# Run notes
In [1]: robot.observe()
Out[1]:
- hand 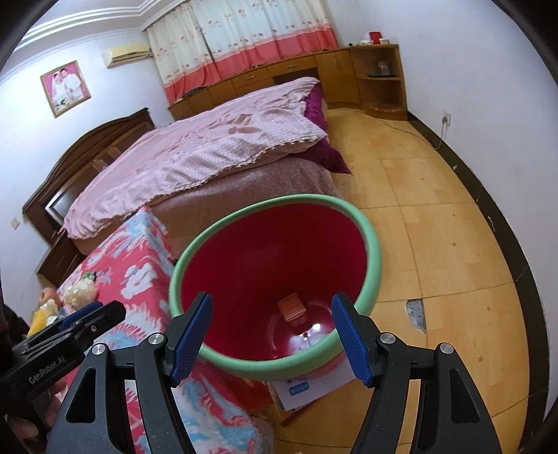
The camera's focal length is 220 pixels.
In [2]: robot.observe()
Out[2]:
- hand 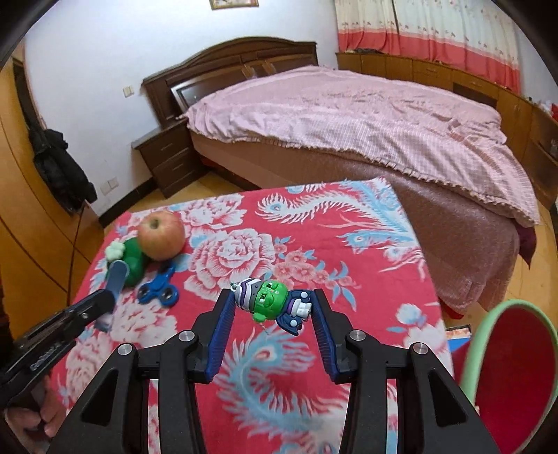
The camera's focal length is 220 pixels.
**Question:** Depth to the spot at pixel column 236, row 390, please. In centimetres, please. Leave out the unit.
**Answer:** 15.5

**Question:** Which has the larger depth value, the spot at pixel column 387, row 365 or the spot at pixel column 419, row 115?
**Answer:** spot at pixel column 419, row 115

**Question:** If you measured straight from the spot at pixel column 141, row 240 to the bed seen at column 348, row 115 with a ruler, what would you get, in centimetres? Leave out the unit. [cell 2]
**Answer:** 75.4

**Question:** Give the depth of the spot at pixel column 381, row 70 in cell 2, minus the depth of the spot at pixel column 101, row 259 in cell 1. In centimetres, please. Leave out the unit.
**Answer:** 150.9

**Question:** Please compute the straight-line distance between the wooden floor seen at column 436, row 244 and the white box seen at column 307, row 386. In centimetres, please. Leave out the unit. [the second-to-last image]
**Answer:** 76.5

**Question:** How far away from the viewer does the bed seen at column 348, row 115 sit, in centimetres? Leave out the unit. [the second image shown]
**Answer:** 65.7

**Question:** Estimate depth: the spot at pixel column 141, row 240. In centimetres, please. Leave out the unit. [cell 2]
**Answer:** 24.5

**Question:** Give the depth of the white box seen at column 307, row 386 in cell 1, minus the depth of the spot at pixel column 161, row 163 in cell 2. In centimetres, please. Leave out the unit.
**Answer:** -104.4

